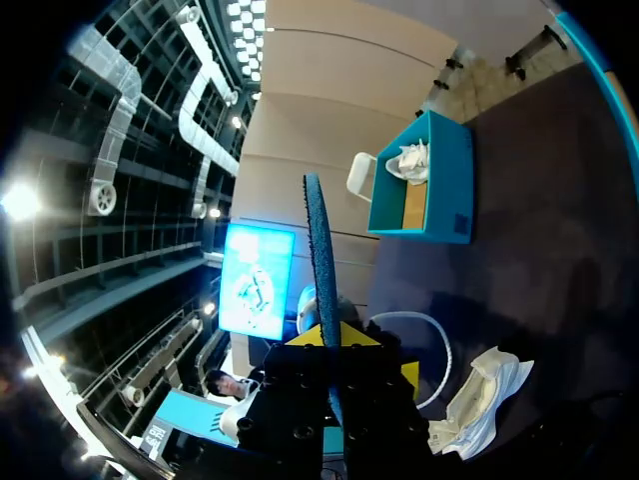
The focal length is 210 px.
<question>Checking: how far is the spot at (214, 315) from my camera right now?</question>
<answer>That's 496.7 cm.</answer>
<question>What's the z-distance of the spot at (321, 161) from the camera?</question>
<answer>About 199.0 cm.</answer>
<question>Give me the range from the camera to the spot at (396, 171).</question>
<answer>It's roughly 64.4 cm from the lens.</answer>
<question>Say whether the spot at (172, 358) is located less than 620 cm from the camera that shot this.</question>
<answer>Yep.</answer>
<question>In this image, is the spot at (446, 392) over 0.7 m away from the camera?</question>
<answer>Nope.</answer>
